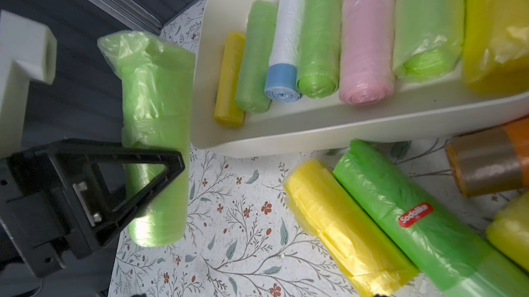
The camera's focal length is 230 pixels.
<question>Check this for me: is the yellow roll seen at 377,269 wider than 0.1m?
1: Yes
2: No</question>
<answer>2: No</answer>
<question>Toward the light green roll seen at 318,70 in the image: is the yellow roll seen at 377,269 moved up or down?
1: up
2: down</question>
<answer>1: up</answer>
